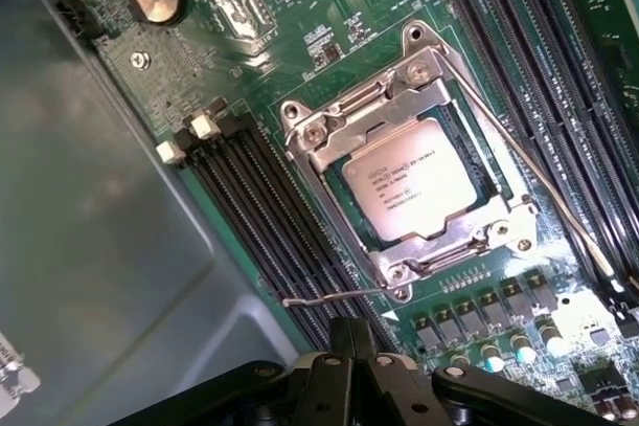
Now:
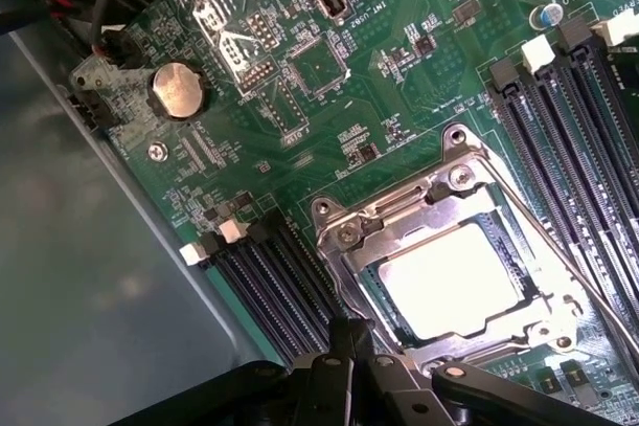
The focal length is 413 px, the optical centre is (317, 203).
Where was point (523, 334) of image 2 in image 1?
[483, 236]
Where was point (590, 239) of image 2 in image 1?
[546, 135]
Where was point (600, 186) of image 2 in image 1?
[554, 80]
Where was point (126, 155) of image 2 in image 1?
[111, 65]
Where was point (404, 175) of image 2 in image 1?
[366, 75]
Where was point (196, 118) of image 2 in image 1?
[173, 25]
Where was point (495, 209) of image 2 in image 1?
[451, 102]
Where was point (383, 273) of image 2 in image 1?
[347, 172]
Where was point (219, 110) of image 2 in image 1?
[195, 16]
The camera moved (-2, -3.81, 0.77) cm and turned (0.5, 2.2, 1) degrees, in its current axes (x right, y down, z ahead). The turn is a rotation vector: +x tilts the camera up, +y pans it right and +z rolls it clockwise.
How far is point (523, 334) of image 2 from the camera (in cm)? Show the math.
In image 1: (483, 236)
Lens distortion: small
Corrected for the turn = (483, 236) rotated by (-0.5, -2.2, -1) degrees = (466, 236)
Disparity in y = 236 - 334 = -98 px
Pixels from centre = 236 - 203 = 33 px
Depth = (focal length · move down - pixels from centre · move ahead) / disparity = (413 · (-3.81) - 33 · 0.77) / (-98) = (-1573.53 - 25.41) / (-98) = -1598.94 / (-98) = 16.3 cm
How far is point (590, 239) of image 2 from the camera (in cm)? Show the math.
In image 1: (546, 135)
Lens distortion: small
Corrected for the turn = (546, 135) rotated by (-0.5, -2.2, -1) degrees = (524, 136)
Disparity in y = 136 - 239 = -103 px
Pixels from centre = 136 - 203 = -67 px
Depth = (focal length · move down - pixels from centre · move ahead) / disparity = (413 · (-3.81) - (-67) · 0.77) / (-103) = (-1573.53 - (-51.59)) / (-103) = -1521.94 / (-103) = 14.8 cm
